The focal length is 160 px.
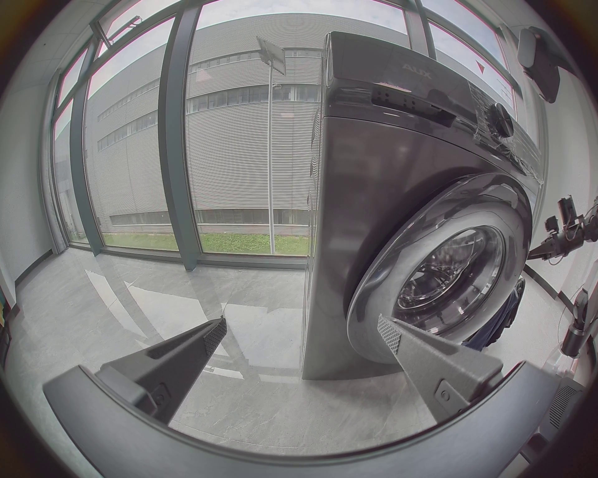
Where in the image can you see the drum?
(452,273)

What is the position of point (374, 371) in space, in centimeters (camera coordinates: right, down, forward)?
(26.0, 45.7, 42.6)

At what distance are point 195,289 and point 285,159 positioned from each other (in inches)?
36.49

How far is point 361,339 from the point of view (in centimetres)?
26.6

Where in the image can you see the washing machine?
[374, 187]

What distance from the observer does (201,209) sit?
0.986 metres

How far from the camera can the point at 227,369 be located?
475 millimetres

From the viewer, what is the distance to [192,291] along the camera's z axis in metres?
0.834

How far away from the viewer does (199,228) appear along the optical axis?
104.8 cm

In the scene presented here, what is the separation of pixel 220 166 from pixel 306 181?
527 mm

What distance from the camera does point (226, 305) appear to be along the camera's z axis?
0.771 meters

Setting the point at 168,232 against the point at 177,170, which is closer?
the point at 177,170

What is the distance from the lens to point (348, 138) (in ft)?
0.515

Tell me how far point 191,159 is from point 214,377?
1146mm

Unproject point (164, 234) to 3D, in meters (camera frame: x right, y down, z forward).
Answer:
(-1.038, -0.036, 1.040)

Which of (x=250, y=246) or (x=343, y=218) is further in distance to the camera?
(x=250, y=246)

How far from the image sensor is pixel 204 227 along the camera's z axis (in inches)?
40.97

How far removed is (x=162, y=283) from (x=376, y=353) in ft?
3.949

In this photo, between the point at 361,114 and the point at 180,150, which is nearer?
the point at 361,114
